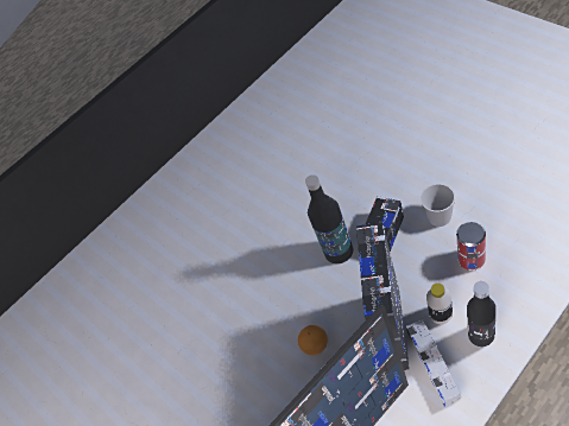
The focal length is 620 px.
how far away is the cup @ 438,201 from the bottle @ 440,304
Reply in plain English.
The distance of the bottle @ 440,304 from the cup @ 438,201 is about 1.1 feet.
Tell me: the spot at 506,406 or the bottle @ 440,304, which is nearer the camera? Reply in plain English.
Between the bottle @ 440,304 and the spot at 506,406, the nearer to the camera turns out to be the bottle @ 440,304.
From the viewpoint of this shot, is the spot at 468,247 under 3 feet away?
no
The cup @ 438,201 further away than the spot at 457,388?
yes
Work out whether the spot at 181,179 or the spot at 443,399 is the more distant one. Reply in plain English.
Checking the spot at 181,179 against the spot at 443,399, the farther from the camera turns out to be the spot at 181,179.
